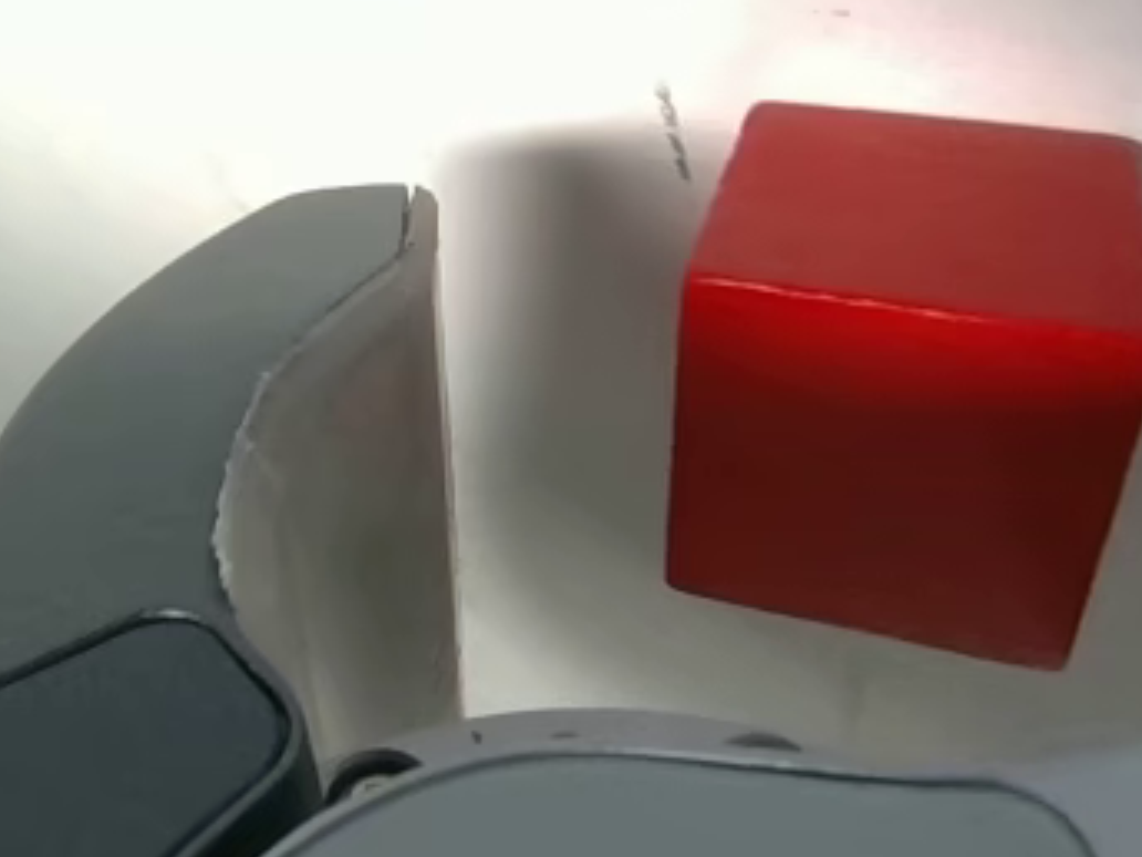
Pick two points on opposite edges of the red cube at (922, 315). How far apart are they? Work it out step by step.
Physical size ~ 5.5 cm
Opposite edges: (877, 633), (950, 121)
Size in the image = sqrt((950 - 877)**2 + (633 - 121)**2) = 517 px
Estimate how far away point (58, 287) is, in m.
0.21
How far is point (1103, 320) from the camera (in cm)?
10.9
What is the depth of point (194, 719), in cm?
6.9
